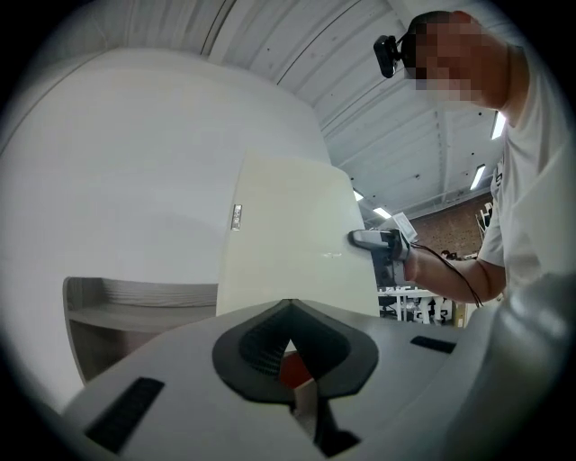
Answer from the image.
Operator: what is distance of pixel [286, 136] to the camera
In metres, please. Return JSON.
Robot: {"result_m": 0.689}
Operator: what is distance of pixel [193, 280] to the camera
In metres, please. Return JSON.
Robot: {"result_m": 0.290}
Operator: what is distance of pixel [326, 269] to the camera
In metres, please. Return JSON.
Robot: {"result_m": 0.184}
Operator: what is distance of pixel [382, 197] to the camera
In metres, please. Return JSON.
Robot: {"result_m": 3.059}
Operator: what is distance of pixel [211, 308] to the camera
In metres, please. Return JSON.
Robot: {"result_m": 0.311}
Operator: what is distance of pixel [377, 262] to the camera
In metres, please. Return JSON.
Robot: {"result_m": 0.253}
